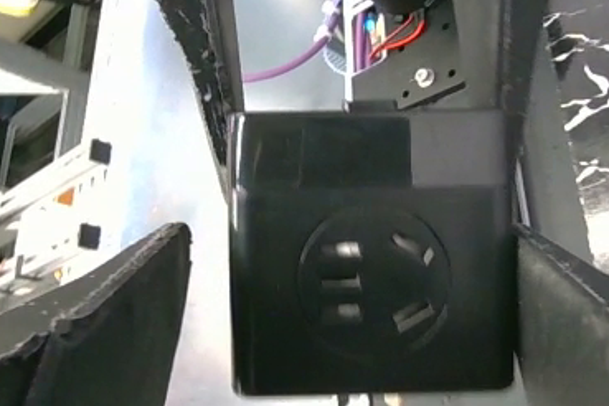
How far left/right must the TCP travel to sit in line with the black socket cube at 375,256 (centimeters)?
=> Just about 0.6 cm to the right.
